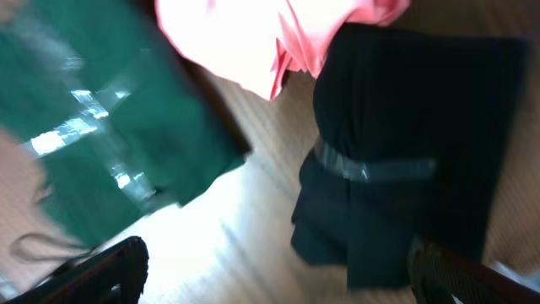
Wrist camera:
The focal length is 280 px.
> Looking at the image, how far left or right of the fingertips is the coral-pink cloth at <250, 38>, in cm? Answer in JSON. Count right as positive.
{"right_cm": -1.3}
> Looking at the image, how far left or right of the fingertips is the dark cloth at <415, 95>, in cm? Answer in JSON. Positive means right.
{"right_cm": 8.5}
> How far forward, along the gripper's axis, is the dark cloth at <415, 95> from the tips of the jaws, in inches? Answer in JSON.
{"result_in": 3.5}
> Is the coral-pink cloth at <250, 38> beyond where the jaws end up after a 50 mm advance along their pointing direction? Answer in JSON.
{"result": true}
